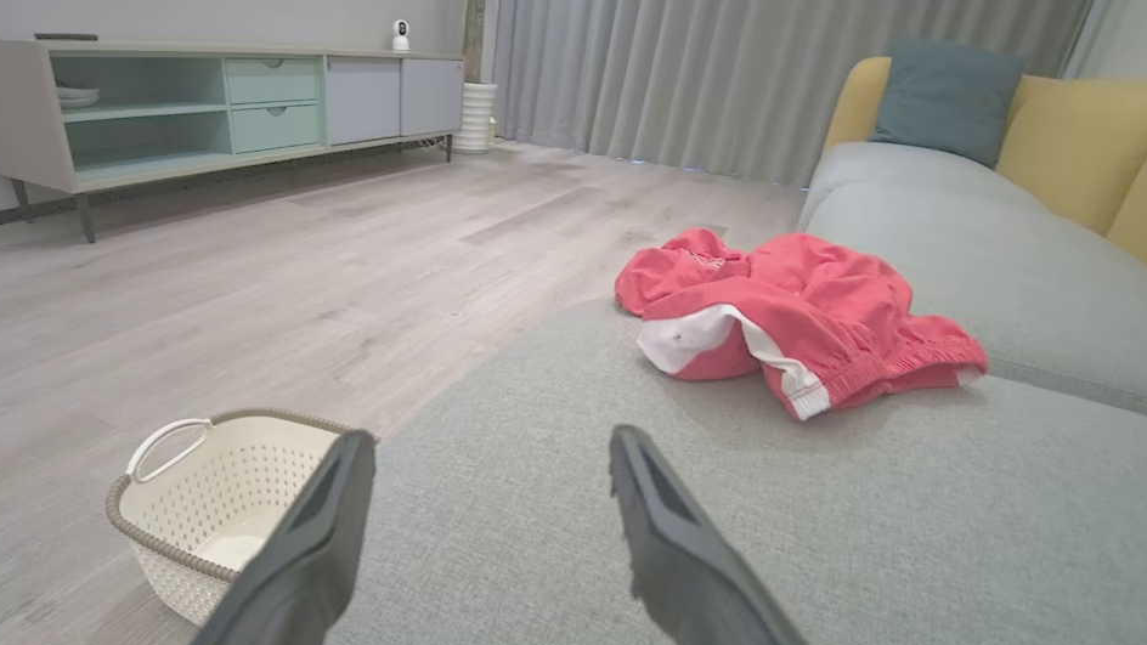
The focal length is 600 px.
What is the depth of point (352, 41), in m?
2.743
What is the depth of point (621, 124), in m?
3.737
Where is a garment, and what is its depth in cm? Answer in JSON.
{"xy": [803, 313], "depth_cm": 33.9}
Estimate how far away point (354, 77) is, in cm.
234.4
